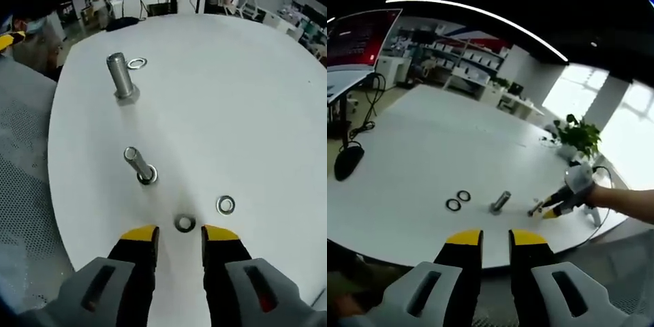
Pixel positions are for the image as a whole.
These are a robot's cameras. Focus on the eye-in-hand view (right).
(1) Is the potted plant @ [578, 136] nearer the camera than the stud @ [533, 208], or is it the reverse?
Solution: the stud
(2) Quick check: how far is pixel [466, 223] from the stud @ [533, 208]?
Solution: about 221mm
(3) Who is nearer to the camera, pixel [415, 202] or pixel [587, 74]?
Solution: pixel [415, 202]
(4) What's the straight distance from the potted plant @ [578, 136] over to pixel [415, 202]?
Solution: about 1083mm
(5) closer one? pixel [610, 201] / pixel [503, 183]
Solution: pixel [610, 201]
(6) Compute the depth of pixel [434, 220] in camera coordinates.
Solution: about 265mm
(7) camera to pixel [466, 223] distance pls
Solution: about 293mm
